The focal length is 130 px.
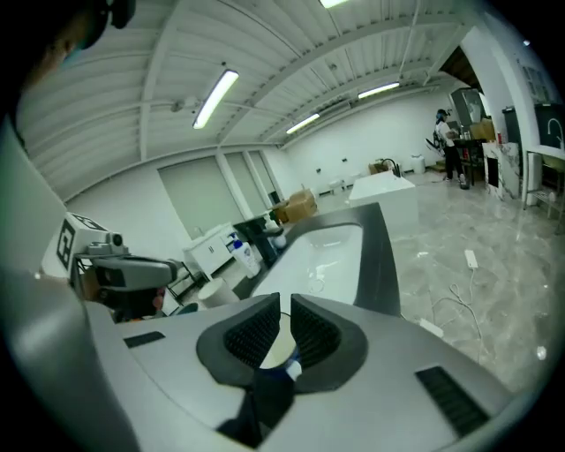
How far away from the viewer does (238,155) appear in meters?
3.919

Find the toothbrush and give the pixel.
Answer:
[289,368]

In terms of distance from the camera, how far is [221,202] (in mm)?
3366

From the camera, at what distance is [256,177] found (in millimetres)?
4193

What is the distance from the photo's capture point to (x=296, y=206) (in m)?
3.431

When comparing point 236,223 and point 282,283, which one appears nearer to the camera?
point 282,283

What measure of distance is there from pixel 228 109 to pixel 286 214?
288.9 centimetres

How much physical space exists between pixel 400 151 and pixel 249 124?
190.38 inches

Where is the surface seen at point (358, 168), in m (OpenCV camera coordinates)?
(2.671, -2.260, 4.314)

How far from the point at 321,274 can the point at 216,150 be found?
420.0 cm

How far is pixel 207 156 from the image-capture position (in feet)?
10.174

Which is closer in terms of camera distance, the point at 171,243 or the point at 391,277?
the point at 391,277

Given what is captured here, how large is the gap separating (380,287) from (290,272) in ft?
1.166

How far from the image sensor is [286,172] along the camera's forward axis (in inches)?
209.08

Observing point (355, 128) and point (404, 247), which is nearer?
point (404, 247)

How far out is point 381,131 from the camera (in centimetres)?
328.5

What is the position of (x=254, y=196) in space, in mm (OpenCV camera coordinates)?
(-1036, -1082, 4236)

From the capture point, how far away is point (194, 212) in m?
2.796
